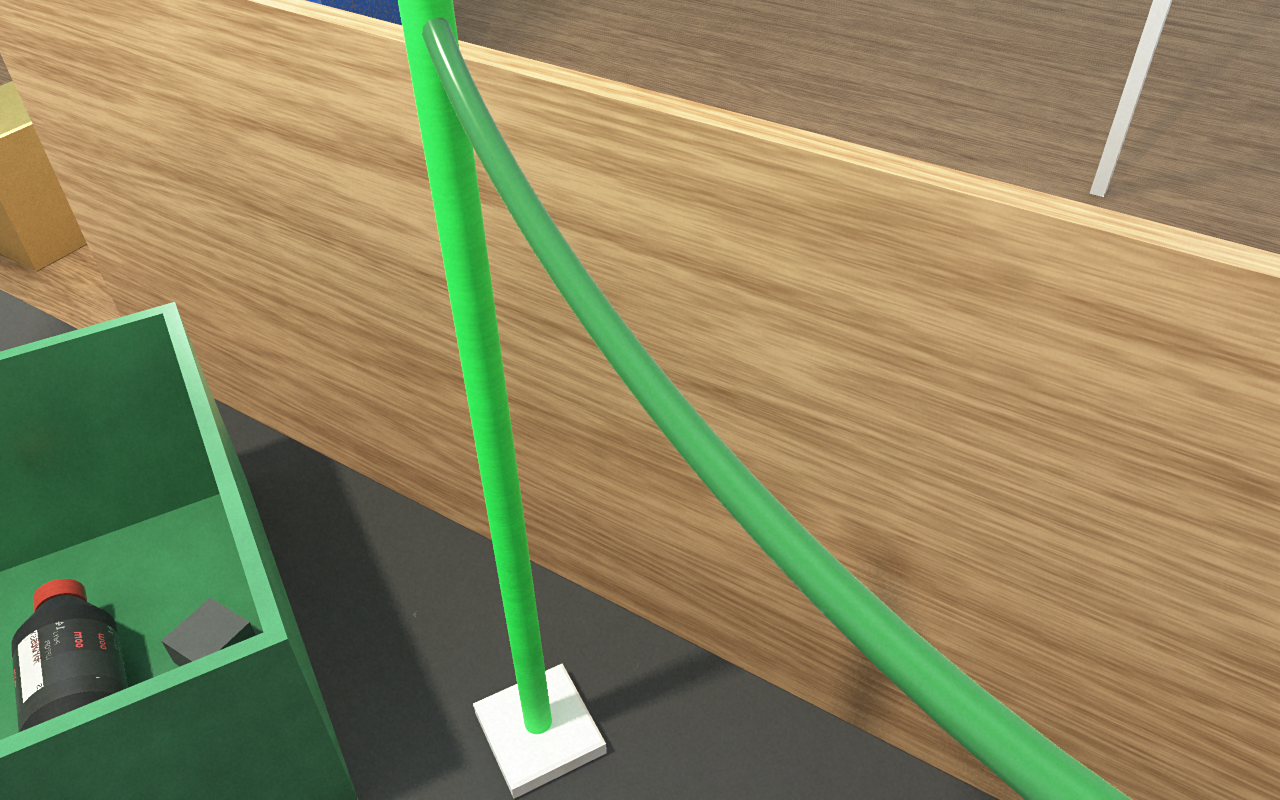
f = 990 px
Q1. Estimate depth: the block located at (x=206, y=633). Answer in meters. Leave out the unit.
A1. 0.633

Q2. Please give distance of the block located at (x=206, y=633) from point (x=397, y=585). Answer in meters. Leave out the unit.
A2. 0.124

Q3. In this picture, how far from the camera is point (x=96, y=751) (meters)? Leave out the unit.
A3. 0.443

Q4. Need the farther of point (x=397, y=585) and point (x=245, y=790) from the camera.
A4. point (x=397, y=585)

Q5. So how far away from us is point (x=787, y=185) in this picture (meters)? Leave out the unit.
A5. 0.539

